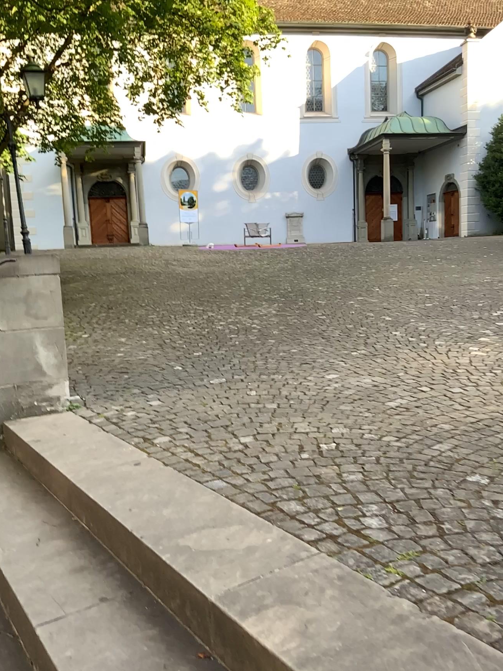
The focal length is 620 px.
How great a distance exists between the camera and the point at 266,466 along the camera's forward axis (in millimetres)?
2436

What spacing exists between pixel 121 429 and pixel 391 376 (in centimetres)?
185

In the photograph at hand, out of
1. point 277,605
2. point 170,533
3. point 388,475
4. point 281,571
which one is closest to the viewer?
point 277,605

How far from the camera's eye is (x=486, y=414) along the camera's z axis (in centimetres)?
313

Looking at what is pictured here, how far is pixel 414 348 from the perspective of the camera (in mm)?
4949

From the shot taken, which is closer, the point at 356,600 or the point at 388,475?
the point at 356,600

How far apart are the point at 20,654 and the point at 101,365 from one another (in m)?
2.66

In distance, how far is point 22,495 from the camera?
2.65 meters

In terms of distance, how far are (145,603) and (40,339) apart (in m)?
2.13

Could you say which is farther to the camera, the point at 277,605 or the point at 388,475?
the point at 388,475

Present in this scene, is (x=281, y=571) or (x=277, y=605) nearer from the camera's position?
(x=277, y=605)

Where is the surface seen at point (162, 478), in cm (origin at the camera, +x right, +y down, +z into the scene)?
(-33, 53, 232)

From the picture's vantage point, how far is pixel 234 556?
1684mm

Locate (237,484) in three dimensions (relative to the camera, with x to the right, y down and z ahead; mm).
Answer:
(-51, 541, 2260)

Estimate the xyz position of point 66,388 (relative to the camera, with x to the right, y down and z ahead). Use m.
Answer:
(-1.09, 0.31, 3.66)

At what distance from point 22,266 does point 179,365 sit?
1.27 meters

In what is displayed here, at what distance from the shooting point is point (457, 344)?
4.96m

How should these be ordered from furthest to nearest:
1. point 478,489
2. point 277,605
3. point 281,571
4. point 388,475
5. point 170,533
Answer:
point 388,475
point 478,489
point 170,533
point 281,571
point 277,605

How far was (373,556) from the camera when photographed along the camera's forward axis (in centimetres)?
168

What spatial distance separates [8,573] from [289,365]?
2650 mm

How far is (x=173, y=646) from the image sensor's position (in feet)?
5.09

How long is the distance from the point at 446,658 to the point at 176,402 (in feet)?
7.87

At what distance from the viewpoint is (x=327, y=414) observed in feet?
10.5
